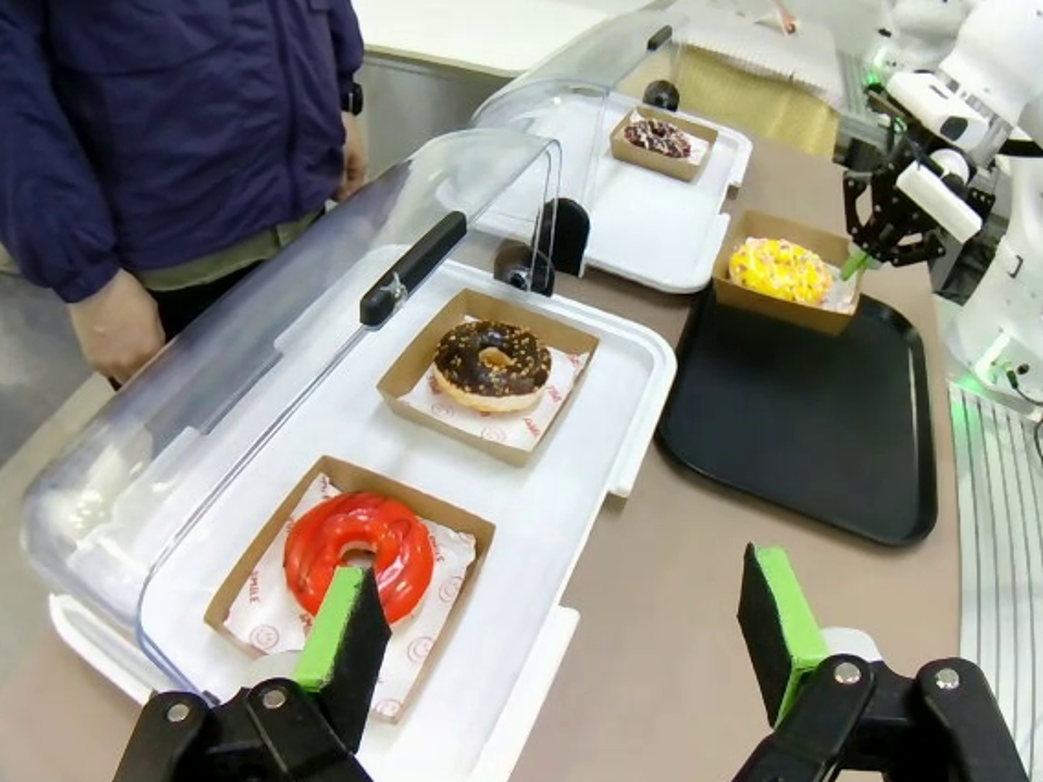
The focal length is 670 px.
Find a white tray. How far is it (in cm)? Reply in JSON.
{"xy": [540, 507], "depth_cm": 46.6}
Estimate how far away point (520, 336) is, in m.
0.553
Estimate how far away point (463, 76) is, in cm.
113.1
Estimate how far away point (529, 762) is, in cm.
34.0
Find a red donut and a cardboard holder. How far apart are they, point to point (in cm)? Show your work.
Red donut: at (353, 522), depth ≈ 40.1 cm
Cardboard holder: at (406, 371), depth ≈ 52.2 cm
Difference in the image plane ≈ 9.5 cm
Depth difference = 52.2 - 40.1 = 12.1 cm
Distance = sqrt(difference in the image plane^2 + depth difference^2) = sqrt(9.5^2 + 12.1^2) = 15.4 cm
